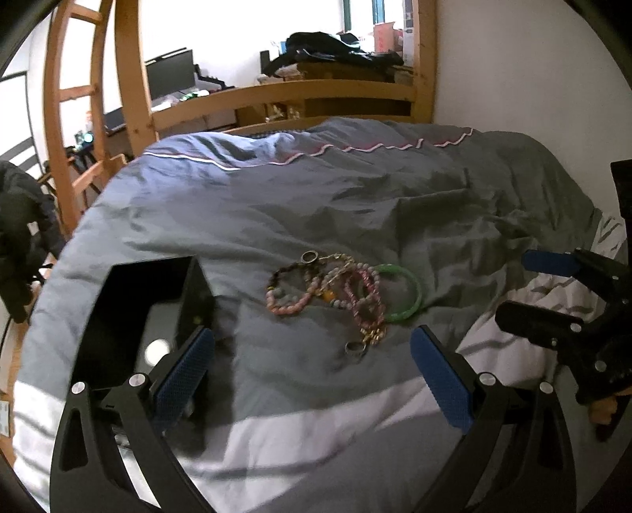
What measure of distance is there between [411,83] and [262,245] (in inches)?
38.97

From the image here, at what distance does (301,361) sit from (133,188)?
40.9 centimetres

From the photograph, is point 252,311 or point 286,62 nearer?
point 252,311

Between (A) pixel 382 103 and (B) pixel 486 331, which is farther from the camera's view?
(A) pixel 382 103

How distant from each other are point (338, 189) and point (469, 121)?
2.512 feet

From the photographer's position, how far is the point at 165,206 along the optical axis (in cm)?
34.5

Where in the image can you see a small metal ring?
[354,350]

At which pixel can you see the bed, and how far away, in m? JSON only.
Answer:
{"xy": [356, 197], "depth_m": 0.370}

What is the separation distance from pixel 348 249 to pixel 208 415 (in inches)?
9.77

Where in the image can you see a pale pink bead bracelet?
[286, 302]

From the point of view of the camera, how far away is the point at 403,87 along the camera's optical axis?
74.1 centimetres

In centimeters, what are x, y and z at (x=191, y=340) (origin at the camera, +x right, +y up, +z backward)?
(-5.2, -3.3, -9.1)

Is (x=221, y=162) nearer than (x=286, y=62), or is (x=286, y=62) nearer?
(x=221, y=162)

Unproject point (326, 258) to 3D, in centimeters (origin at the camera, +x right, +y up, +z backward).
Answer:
(1.5, 0.6, -29.9)

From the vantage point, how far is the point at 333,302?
0.254 meters

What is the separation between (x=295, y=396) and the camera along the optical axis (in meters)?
0.180

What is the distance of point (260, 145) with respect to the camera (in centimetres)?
54.8

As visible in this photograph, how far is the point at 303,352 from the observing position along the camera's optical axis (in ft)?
0.698

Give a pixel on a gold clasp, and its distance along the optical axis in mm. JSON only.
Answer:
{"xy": [373, 336], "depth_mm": 226}

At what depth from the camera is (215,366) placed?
20.1cm

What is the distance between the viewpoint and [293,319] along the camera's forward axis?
242 mm
